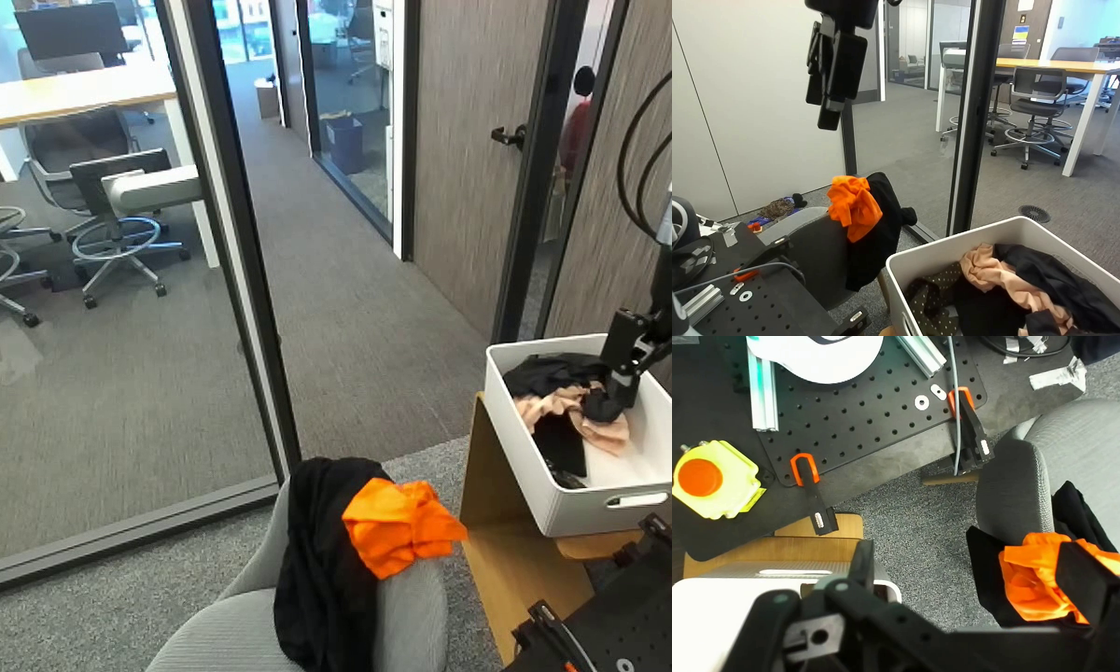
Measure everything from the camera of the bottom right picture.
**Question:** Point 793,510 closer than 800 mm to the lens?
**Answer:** yep

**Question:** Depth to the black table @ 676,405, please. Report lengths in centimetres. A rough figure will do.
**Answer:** 43 cm

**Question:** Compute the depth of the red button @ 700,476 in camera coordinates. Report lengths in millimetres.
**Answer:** 354 mm

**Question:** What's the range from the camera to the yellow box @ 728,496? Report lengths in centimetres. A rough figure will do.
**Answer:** 38 cm

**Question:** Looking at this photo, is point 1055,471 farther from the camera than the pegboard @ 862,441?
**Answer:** yep

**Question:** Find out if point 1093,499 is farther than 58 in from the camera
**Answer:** nope

